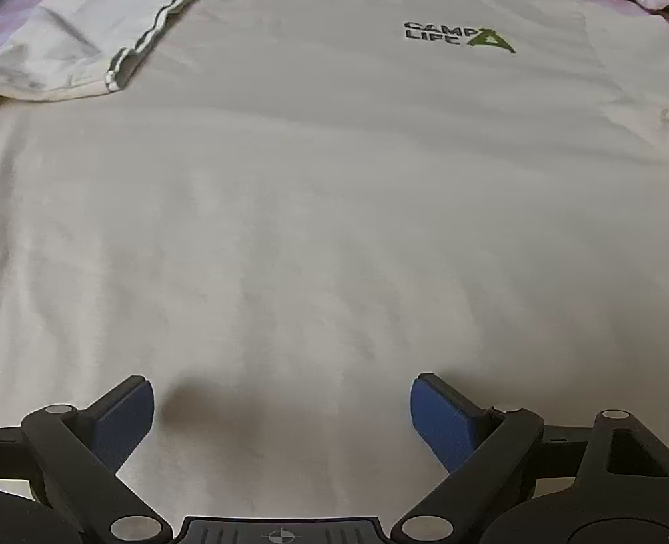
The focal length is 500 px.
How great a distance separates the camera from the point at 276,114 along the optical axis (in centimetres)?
24.1

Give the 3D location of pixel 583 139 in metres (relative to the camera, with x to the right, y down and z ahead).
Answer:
(0.137, -0.070, 0.237)

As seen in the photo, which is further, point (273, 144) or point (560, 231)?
point (273, 144)

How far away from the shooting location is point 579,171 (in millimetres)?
221

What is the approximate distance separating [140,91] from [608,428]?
27.6 cm

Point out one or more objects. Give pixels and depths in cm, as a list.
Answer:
- cream T-shirt [282,177]: 21.3 cm

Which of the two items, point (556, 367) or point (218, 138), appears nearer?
point (556, 367)

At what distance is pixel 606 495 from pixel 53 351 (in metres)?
0.175

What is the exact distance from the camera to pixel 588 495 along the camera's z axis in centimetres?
6.3

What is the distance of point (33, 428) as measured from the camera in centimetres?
7.9

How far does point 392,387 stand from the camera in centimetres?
15.7

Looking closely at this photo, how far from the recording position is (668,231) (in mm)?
199

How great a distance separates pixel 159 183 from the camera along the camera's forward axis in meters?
0.211

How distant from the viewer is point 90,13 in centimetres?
32.9

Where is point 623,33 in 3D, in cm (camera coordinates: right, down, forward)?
(25.2, -19.6, 33.0)

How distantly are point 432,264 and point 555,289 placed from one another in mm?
51

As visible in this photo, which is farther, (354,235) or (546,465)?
(354,235)

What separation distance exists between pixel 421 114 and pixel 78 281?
0.597 feet
